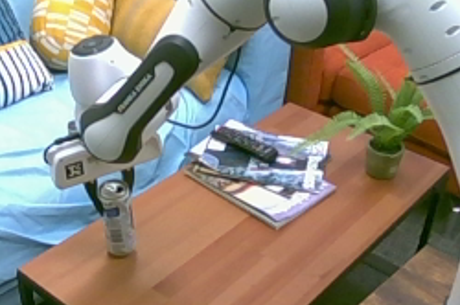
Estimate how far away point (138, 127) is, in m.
1.014
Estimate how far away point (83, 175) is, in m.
1.243
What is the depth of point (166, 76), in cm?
95.3
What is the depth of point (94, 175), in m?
1.253
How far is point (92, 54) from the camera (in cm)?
108.7
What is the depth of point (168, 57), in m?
0.937
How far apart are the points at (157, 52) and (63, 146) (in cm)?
32.4
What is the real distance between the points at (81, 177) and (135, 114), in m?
0.272
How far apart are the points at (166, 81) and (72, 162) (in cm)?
32.0
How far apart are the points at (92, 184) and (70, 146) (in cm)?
9.5
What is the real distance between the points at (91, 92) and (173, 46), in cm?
23.3
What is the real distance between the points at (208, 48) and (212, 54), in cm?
1.0
